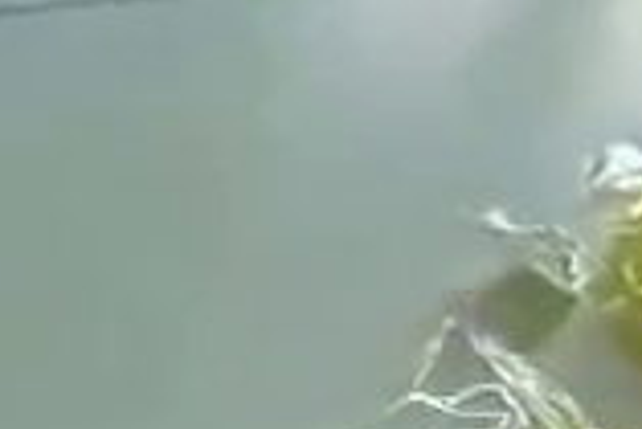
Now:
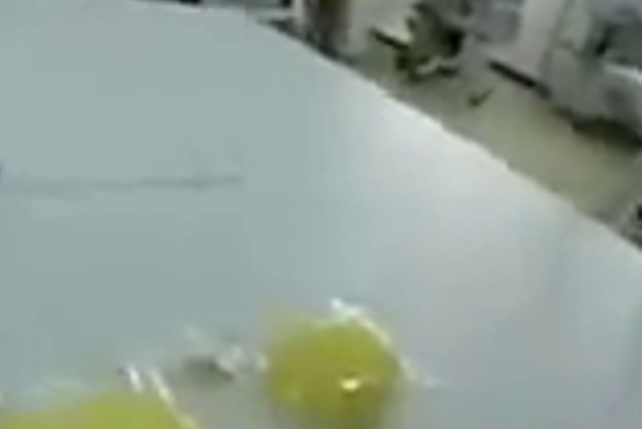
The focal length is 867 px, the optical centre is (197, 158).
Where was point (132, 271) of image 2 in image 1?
[303, 133]
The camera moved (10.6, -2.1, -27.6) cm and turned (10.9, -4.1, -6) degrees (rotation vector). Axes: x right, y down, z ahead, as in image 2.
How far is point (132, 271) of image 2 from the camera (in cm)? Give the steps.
Match in image 1: (303, 133)
Lens distortion: small
Without the rotation = (303, 133) rotated by (-10.9, 4.1, 6) degrees = (362, 315)
Disparity in x = 362 − 132 = 230 px
Pixels from centre = 362 − 197 = 165 px
Depth = (focal length × move right − pixels from centre × move ahead) ÷ disparity = (867 × 10.6 − 165 × (-27.6)) ÷ 230 = (9190.2 − (-4554)) ÷ 230 = 13744.2 ÷ 230 = 59.8 cm
